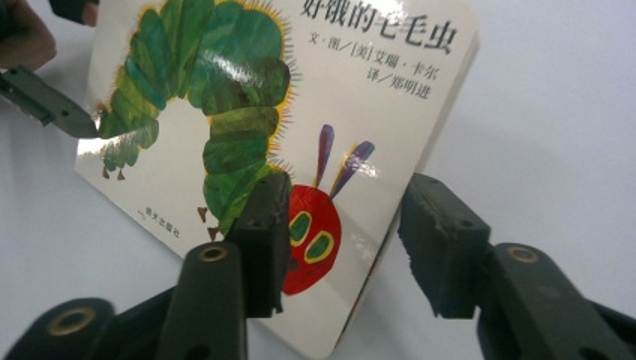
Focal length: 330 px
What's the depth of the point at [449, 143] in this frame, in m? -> Approx. 0.174 m.
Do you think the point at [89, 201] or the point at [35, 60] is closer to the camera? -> The point at [89, 201].
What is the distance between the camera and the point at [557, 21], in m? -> Approx. 0.209 m.
